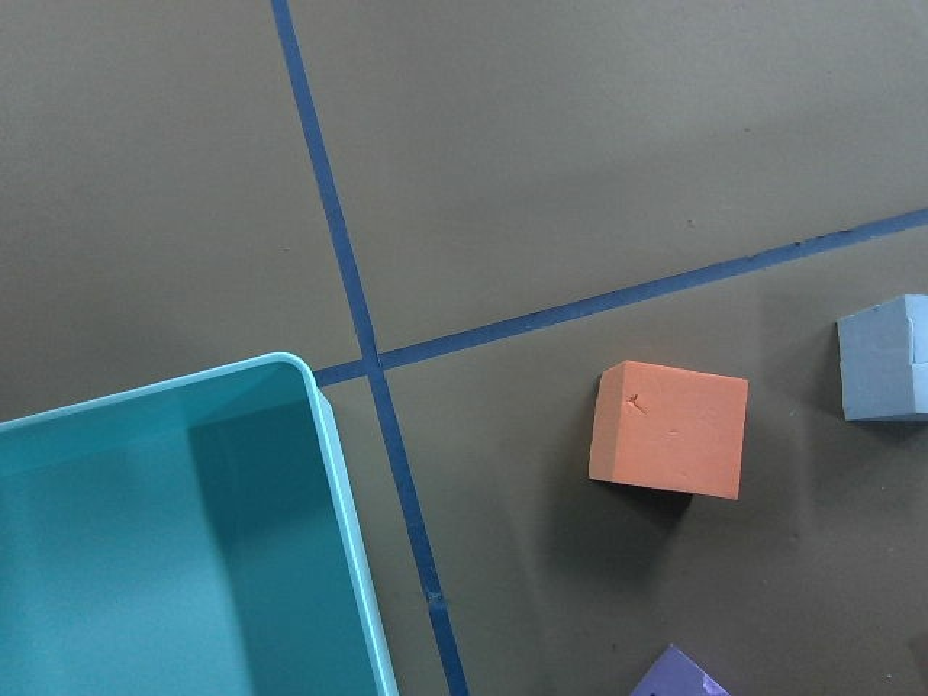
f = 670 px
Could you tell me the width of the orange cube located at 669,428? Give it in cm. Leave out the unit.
7.6

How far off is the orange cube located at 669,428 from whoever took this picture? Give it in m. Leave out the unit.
0.334

